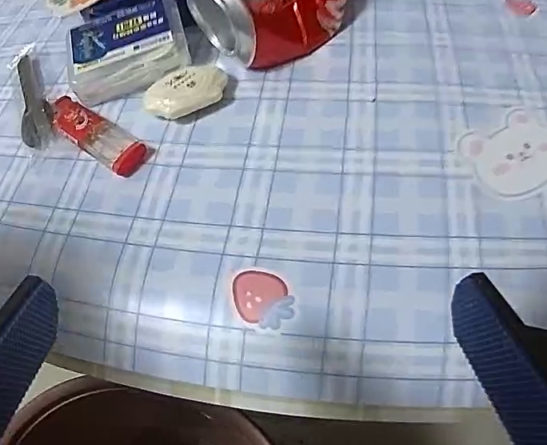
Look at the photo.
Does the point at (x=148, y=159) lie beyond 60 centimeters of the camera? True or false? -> False
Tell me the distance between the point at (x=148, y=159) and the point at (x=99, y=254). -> About 6.3 centimeters
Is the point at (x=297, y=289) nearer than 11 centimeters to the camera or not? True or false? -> False
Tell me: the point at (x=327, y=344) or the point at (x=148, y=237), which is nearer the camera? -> The point at (x=327, y=344)
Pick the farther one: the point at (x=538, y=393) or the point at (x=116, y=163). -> The point at (x=116, y=163)
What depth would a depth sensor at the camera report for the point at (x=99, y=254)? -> About 24.0 centimeters
